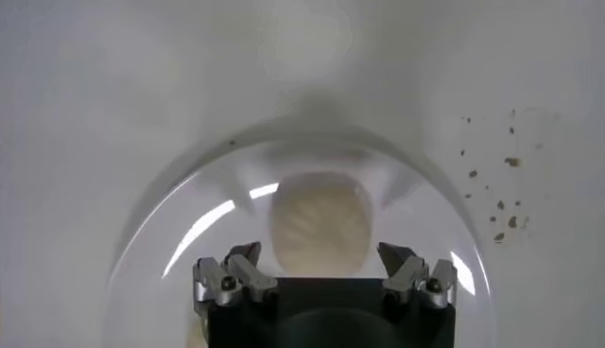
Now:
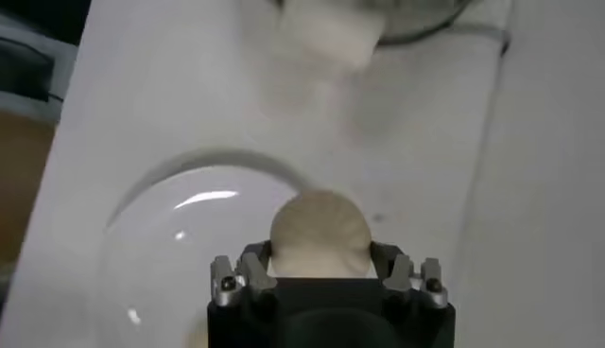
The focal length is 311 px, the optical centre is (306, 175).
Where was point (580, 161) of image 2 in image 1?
out of view
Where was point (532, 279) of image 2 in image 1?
out of view
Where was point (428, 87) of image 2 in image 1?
out of view
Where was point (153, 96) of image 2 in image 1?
[120, 69]
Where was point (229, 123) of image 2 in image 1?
[245, 75]
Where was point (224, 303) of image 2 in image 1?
on the gripper
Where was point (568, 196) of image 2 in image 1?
out of view
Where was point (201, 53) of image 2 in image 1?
out of view
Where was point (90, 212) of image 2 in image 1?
[81, 271]
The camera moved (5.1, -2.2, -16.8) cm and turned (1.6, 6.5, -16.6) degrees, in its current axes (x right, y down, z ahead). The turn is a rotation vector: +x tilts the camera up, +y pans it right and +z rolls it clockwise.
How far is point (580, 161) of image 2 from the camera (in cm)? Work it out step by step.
Match in image 1: out of view, so can't triangulate
Depth by eye ~ 35.6 cm
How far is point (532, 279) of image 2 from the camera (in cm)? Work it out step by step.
Match in image 1: out of view, so can't triangulate
Depth by eye ~ 37.2 cm
